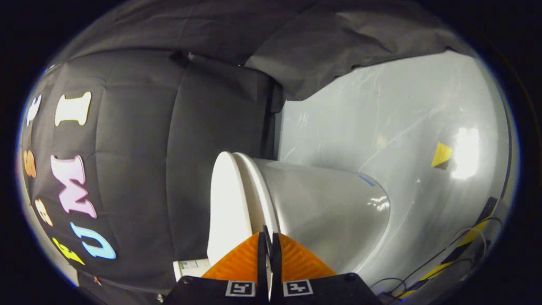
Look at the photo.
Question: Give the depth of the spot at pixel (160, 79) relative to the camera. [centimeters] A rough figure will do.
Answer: about 52 cm

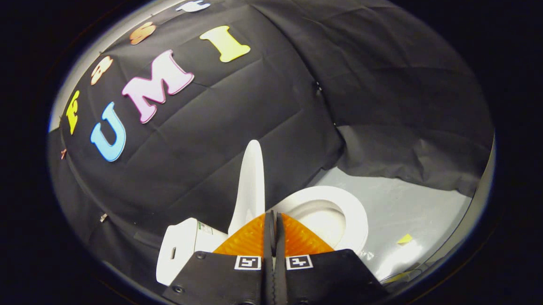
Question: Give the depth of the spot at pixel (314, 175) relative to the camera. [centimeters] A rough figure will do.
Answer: about 91 cm

